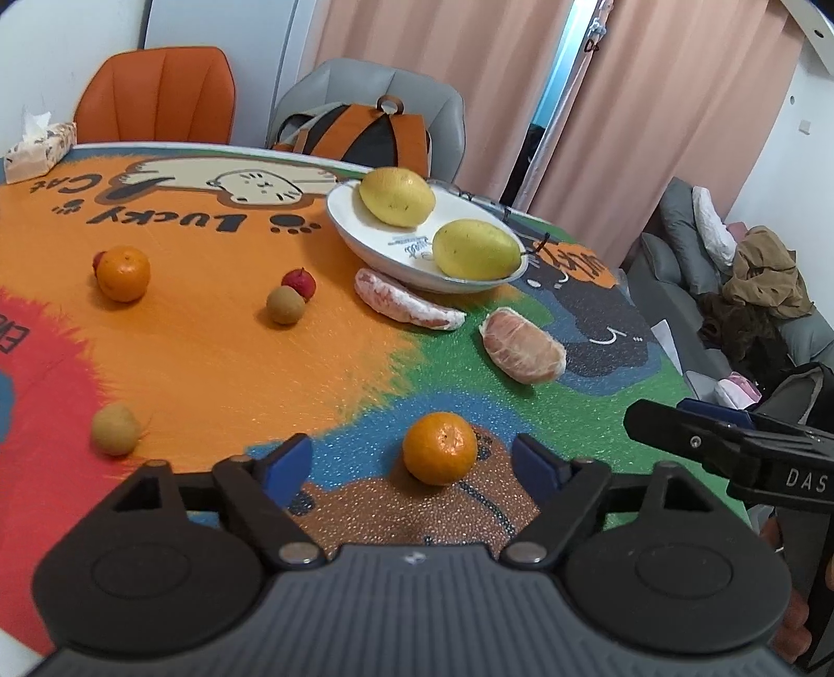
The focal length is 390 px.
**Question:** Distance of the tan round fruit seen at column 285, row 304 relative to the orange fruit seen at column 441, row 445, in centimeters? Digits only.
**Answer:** 14.1

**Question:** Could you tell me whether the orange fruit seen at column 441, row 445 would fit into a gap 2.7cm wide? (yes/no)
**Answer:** No.

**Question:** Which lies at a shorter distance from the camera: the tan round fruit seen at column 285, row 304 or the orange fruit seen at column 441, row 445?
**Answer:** orange fruit

